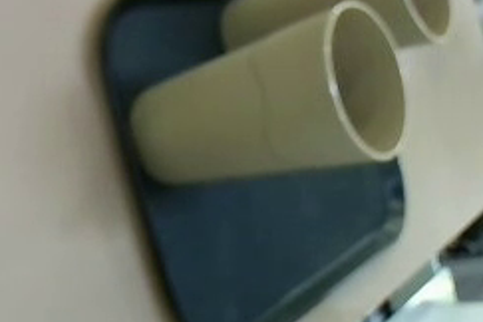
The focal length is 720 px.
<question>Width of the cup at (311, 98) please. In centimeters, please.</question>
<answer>Around 7.1 centimetres, I'd say.</answer>
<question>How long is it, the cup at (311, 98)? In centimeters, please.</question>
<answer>Looks like 16.5 centimetres.</answer>
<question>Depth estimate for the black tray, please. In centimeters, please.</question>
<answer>Approximately 52.0 centimetres.</answer>
